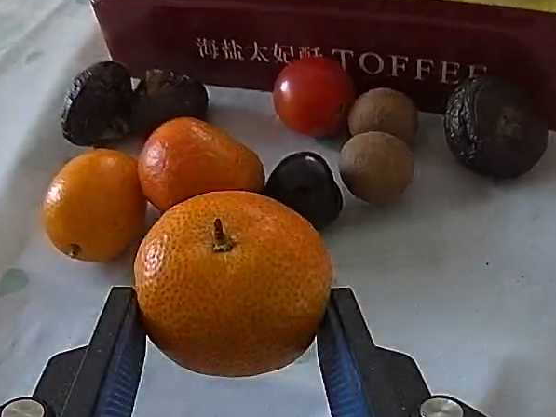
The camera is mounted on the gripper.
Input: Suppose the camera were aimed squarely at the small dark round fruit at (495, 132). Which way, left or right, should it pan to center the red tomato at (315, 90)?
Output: left
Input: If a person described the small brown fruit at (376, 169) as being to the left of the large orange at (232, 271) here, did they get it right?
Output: no
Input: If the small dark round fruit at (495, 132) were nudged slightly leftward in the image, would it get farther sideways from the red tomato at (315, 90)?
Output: no
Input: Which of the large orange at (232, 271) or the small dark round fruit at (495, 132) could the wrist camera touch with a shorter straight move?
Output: the large orange
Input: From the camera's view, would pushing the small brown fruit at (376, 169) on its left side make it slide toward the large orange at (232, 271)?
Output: no
